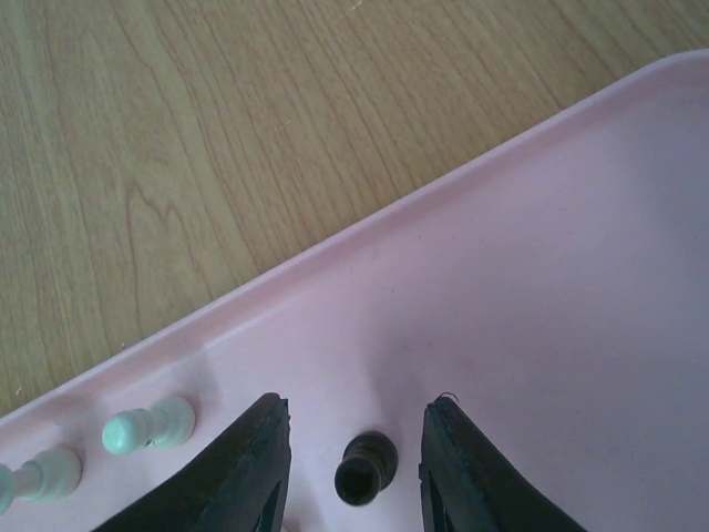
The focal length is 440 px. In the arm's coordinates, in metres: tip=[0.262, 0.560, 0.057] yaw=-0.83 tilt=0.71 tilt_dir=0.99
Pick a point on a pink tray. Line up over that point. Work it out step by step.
Pink tray: at (533, 285)
Where the gripper would land: (384, 406)
Offset right in the picture ≈ 0.045 m
Offset up in the picture ≈ 0.036 m
Picture right, in the arm's axes = (cos(yaw), sin(yaw)) = (cos(-0.83), sin(-0.83)) = (0.675, -0.738)
Picture up, in the arm's axes = (-sin(yaw), cos(yaw)) = (0.738, 0.675)
Move = offset right · picture right + offset up · picture up = 0.045 · (0.675, -0.738) + 0.036 · (0.738, 0.675) = (0.057, -0.009) m
Target = tip + move = (0.262, 0.560) + (0.057, -0.009) = (0.319, 0.551) m
Distance to move = √(0.057² + (-0.009)²) = 0.058 m
Lined up before the move (within 0.02 m)? 0.058 ≥ 0.02, so no
